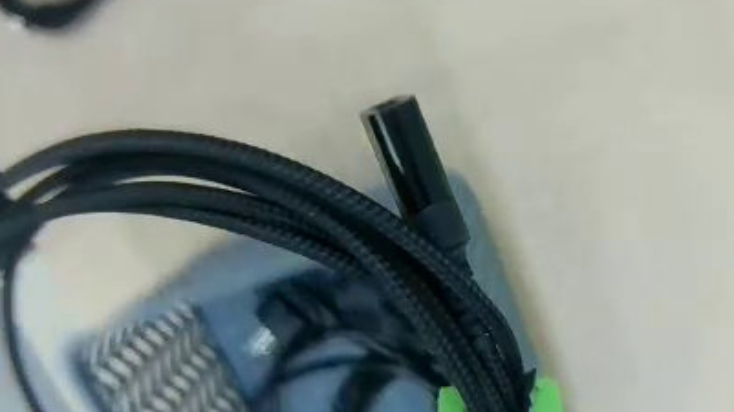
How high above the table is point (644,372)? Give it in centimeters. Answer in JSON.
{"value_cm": 0.0}
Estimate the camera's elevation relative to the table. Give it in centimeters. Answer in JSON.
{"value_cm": 35.6}
